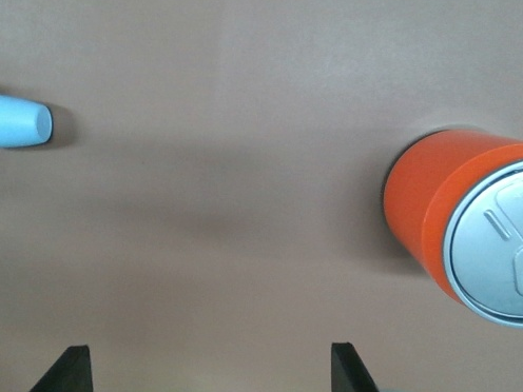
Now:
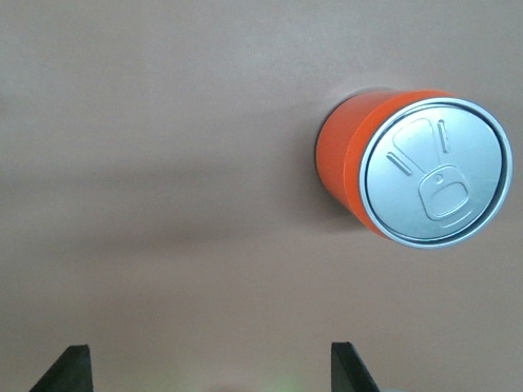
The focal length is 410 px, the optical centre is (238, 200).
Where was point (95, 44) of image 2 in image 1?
[170, 27]
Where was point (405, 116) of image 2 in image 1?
[517, 171]
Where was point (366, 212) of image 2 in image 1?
[444, 271]
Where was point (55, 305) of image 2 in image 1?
[77, 289]
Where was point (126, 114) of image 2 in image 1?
[188, 106]
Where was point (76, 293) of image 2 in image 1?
[100, 282]
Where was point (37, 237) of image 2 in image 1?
[72, 217]
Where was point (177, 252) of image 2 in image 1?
[213, 261]
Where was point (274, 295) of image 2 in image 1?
[307, 326]
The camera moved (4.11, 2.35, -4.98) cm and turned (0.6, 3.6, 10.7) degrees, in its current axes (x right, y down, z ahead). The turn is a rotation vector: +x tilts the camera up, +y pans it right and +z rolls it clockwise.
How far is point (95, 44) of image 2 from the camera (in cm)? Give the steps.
In image 1: (170, 27)
Lens distortion: small
Without the rotation = (170, 27) rotated by (-0.6, -3.6, -10.7) degrees = (113, 48)
Parallax in x = 113 - 95 = 18 px
Pixels from centre = 113 - 238 = -125 px
Depth = (focal length * move right - pixels from centre * move ahead) / parallax = (410 * 4.11 - (-125) * (-4.98)) / 18 = (1685.1 - 622.5) / 18 = 1062.6 / 18 = 59.0 cm
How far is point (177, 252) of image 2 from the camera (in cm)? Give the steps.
In image 1: (213, 261)
Lens distortion: small
Without the rotation = (213, 261) rotated by (-0.6, -3.6, -10.7) degrees = (199, 272)
Parallax in x = 199 - 177 = 22 px
Pixels from centre = 199 - 238 = -39 px
Depth = (focal length * move right - pixels from centre * move ahead) / parallax = (410 * 4.11 - (-39) * (-4.98)) / 22 = (1685.1 - 194.22) / 22 = 1490.88 / 22 = 67.8 cm
